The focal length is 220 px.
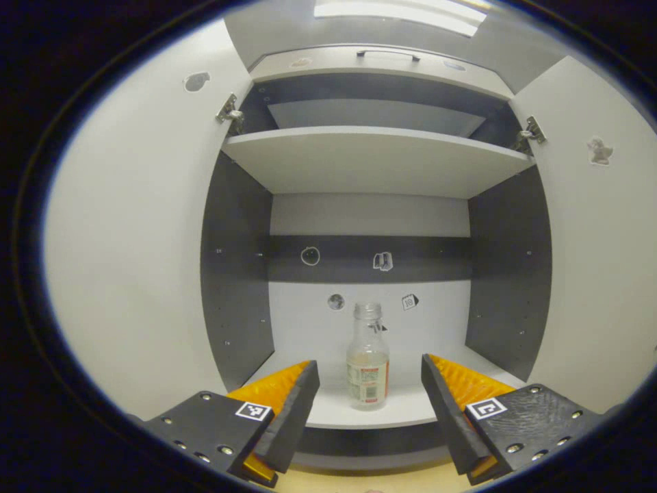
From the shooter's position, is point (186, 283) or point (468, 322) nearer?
point (186, 283)

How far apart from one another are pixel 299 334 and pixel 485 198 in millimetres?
581

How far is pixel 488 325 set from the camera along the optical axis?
35.9 cm

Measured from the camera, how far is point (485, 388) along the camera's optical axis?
7.2 centimetres

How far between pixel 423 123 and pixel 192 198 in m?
0.478

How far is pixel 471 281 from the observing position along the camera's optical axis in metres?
0.462

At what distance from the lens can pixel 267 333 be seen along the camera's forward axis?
0.483 metres

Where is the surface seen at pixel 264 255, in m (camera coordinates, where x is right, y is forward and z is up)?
(-0.152, 0.503, -0.022)

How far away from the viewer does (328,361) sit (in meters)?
0.484

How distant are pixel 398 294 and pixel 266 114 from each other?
55.1 cm

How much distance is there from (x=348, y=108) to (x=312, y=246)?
364 mm

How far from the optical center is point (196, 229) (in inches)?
9.17

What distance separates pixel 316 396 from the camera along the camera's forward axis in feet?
1.013

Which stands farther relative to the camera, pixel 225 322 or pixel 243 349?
pixel 243 349

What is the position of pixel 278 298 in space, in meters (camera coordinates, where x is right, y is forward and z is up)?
(-0.125, 0.515, -0.143)

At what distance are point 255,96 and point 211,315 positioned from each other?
0.426m

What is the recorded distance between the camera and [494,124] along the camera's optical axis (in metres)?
0.290

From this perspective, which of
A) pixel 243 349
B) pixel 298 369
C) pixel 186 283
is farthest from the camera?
pixel 243 349

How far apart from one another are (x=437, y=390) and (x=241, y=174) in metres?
0.437

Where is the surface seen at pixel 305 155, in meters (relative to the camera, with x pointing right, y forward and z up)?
(-0.043, 0.333, 0.169)

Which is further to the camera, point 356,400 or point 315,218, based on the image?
point 315,218

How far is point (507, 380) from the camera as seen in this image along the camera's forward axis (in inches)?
9.01

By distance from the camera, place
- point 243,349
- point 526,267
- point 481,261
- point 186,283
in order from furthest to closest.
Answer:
point 481,261, point 243,349, point 526,267, point 186,283
